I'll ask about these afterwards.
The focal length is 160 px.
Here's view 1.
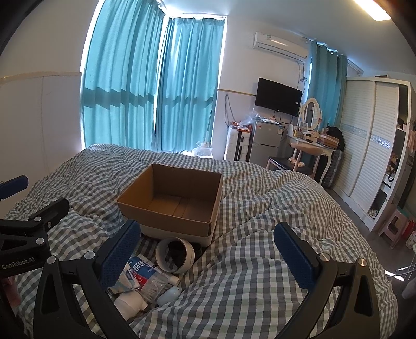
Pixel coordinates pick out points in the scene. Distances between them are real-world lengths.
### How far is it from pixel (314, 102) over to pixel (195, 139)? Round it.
2.1 m.

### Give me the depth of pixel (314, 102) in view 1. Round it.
1.9 m.

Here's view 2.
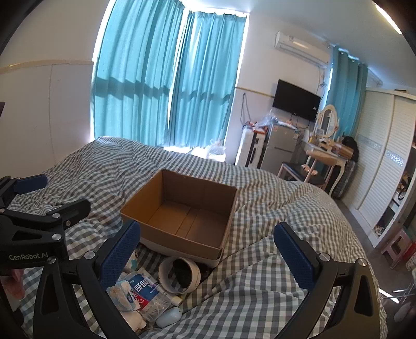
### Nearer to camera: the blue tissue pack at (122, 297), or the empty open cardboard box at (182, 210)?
The blue tissue pack.

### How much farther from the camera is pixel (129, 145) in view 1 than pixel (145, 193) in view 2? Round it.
1.3 m.

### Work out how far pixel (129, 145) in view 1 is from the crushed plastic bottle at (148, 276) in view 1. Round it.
1.7 m.

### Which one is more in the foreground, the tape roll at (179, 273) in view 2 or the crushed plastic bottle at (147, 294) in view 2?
The crushed plastic bottle.

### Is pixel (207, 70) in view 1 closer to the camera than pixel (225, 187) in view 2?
Nope.

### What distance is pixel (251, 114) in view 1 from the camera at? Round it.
2.1 m.

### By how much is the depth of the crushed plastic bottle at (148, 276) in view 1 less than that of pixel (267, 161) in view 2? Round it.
1.8 m.

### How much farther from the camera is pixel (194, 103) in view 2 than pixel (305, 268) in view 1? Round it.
2.2 m.

